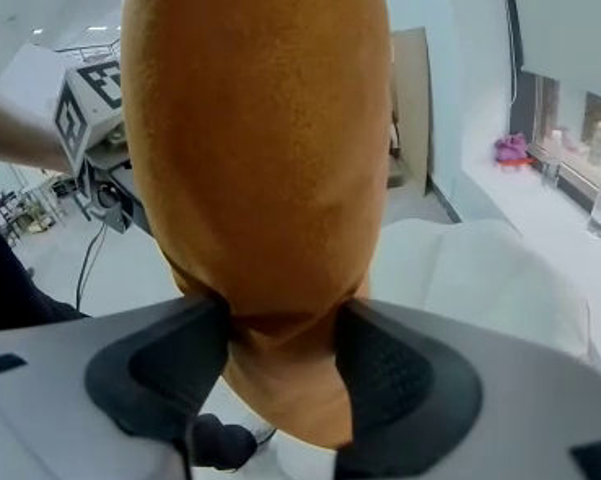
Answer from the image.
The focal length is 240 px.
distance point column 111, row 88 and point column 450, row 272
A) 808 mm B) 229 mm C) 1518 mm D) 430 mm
A
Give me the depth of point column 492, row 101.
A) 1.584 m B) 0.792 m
B
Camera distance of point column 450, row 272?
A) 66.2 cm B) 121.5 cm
A
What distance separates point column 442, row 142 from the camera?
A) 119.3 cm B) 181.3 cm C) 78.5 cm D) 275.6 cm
A
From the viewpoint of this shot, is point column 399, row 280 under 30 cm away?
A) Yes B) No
B
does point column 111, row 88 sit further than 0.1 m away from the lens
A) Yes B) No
A
